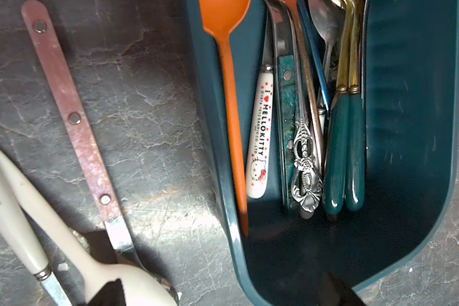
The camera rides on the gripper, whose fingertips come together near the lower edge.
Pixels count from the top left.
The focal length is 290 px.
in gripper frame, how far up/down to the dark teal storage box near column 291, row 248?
3.1 inches down

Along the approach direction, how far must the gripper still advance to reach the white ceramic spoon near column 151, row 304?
2.0 inches

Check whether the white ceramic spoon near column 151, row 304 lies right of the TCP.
nope

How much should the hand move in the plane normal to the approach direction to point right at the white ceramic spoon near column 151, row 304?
1.7 inches left, 3.1 inches down

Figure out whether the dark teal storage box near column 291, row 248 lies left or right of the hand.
right

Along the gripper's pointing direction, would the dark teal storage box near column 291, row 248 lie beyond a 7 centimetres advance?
yep

